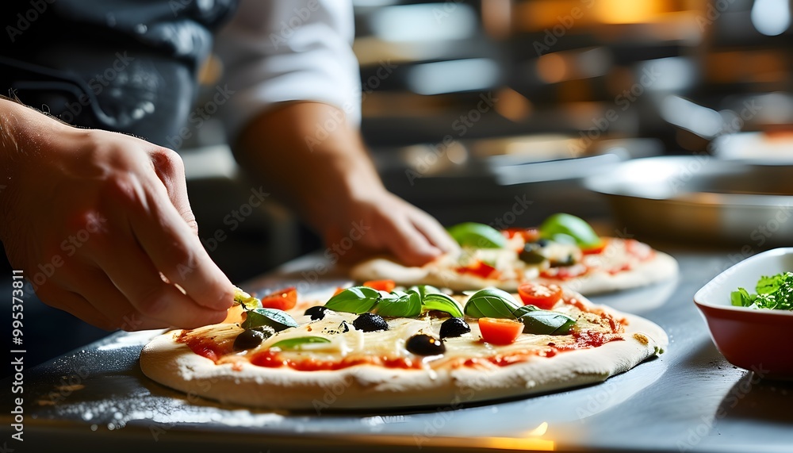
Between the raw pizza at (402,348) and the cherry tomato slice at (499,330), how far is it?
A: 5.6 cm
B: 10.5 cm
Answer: A
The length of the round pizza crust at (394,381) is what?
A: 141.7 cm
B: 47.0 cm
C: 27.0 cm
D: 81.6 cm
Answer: C
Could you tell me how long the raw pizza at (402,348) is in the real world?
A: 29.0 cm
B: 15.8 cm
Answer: A
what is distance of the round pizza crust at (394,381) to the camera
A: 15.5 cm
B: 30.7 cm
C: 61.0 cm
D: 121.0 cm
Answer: C
